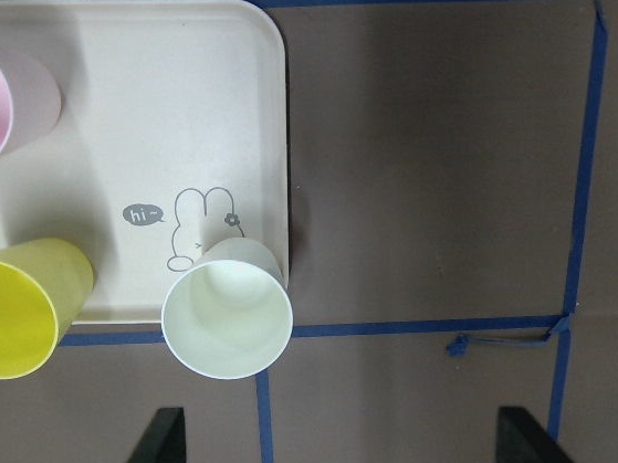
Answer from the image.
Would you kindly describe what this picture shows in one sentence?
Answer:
A pink, a yellow and a white cup are on or near a white tray printed with a bunny and the word "hi", on a brownish-grey surface marked with blue tape, with dark gripper tips at the bottom edge.
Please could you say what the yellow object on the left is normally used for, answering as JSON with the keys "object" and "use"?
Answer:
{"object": "yellow cup", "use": "holding drinks"}
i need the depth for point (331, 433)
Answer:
16.6 inches
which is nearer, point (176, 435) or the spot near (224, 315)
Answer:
point (176, 435)
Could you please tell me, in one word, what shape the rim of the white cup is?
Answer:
Round
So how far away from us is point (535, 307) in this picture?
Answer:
15.6 inches
